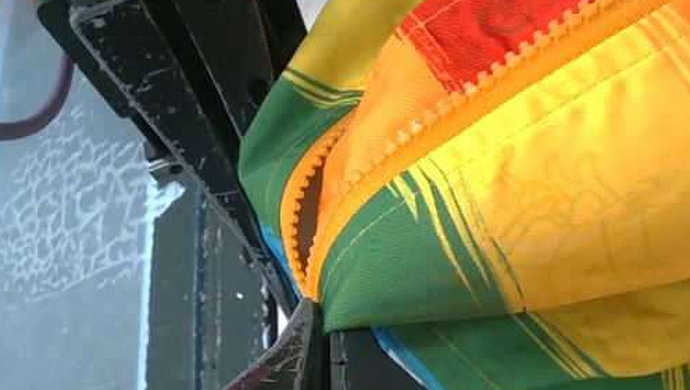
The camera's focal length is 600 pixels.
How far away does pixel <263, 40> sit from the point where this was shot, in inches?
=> 7.2 inches
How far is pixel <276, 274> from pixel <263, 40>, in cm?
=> 7.5 centimeters
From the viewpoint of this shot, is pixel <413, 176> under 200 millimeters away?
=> Yes
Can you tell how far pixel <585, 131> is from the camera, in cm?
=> 11.7 centimeters
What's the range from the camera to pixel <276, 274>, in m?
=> 0.202 meters
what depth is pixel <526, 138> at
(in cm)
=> 11.8 centimeters
